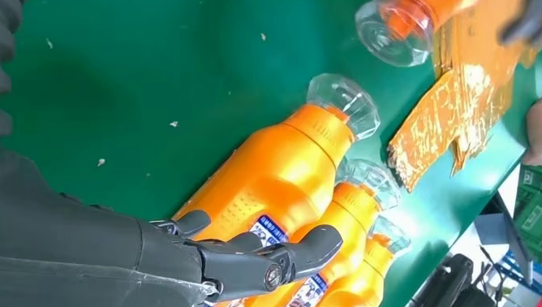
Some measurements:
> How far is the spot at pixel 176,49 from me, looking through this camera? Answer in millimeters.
215 mm
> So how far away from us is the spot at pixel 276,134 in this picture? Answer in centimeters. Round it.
24 cm
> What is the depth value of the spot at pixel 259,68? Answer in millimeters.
262 mm
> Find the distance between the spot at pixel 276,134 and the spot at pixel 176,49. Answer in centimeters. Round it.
9 cm
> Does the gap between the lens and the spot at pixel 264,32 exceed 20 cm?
Yes
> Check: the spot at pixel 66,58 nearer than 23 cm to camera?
Yes
